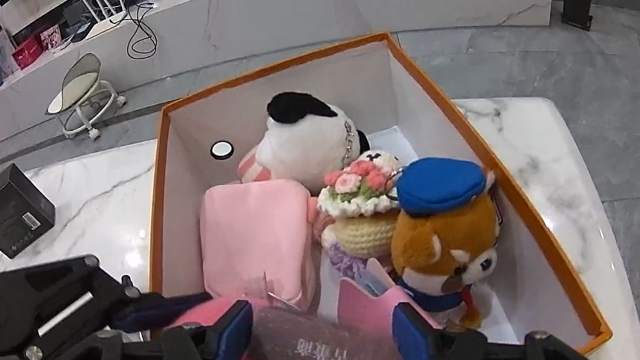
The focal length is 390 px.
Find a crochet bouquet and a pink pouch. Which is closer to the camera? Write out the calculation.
Crochet bouquet: at (362, 201), depth: about 24.8 cm
Pink pouch: at (253, 243), depth: about 29.0 cm
Comparison: 24.8 < 29.0
Closer to the camera: crochet bouquet
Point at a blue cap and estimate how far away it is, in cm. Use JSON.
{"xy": [441, 186], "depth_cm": 19.0}
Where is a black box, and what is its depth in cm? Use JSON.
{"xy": [11, 212], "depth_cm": 38.6}
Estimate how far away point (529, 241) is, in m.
0.192
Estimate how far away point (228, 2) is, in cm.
121.4
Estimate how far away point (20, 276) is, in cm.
14.3
